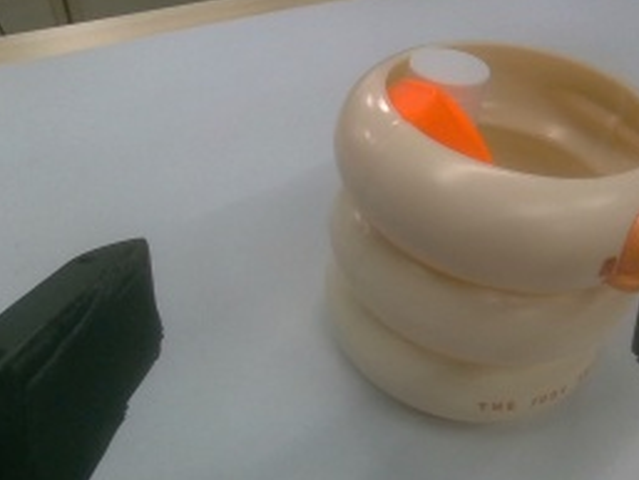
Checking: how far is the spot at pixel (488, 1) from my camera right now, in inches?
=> In this image, the depth of the spot at pixel (488, 1) is roughly 19.3 in.
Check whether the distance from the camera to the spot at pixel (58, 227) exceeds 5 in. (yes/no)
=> Yes.
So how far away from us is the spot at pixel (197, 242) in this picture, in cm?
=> In this image, the depth of the spot at pixel (197, 242) is roughly 24.6 cm.
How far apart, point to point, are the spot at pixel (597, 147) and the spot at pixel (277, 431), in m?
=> The spot at pixel (597, 147) and the spot at pixel (277, 431) sit about 0.145 m from each other.
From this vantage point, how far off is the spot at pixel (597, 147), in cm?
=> The spot at pixel (597, 147) appears at a camera distance of 18.0 cm.
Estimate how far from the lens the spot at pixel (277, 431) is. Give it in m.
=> The spot at pixel (277, 431) sits 0.183 m from the camera.
